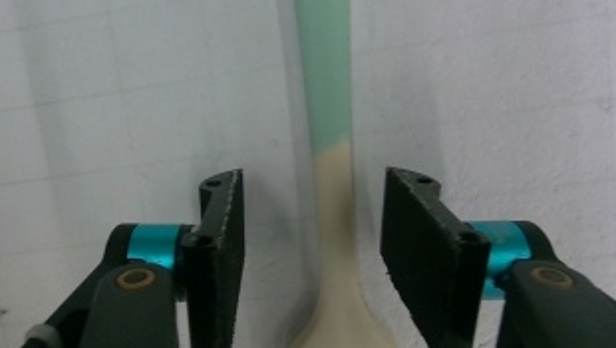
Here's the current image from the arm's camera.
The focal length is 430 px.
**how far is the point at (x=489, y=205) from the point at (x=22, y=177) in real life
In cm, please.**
12.4 centimeters.

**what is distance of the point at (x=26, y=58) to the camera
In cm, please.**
10.7 centimeters.

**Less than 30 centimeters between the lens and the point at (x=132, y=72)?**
Yes.

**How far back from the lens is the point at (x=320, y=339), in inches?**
4.4 inches.

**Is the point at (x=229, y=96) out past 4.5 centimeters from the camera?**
Yes.

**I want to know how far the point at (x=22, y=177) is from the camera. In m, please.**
0.111 meters.

